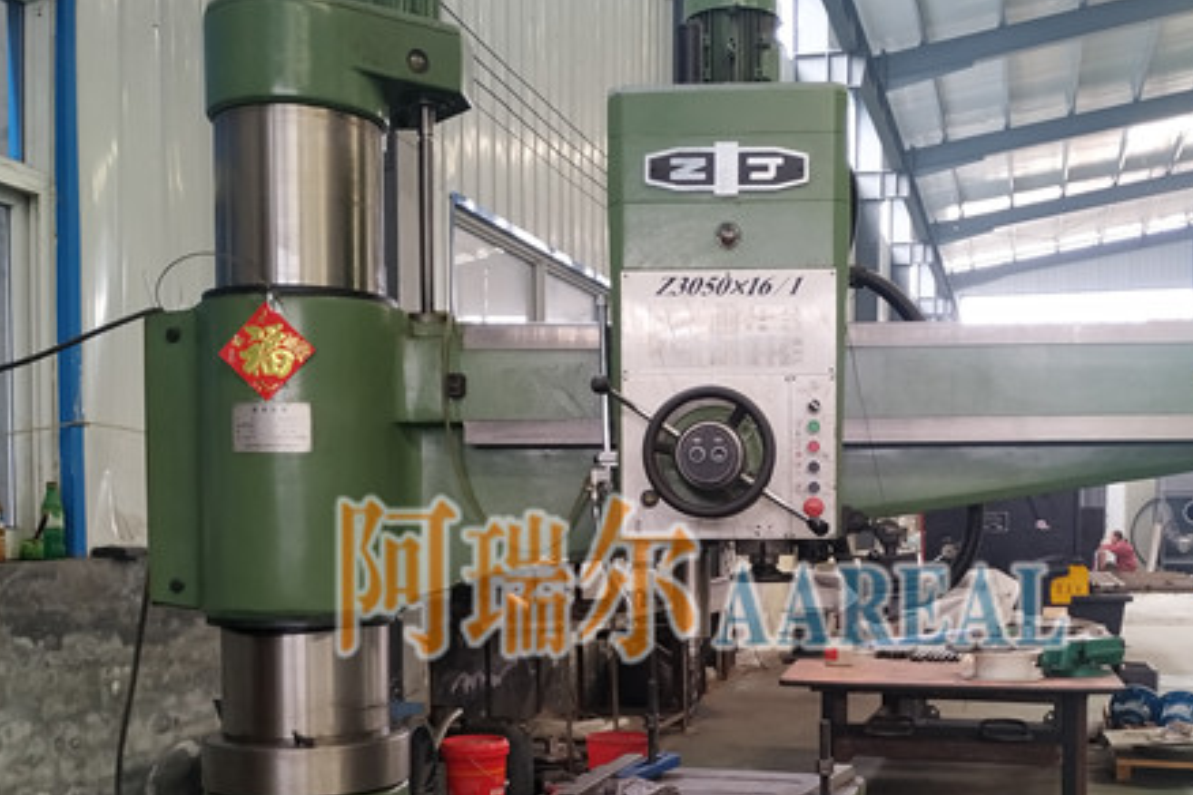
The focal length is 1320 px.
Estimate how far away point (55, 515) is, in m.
3.835
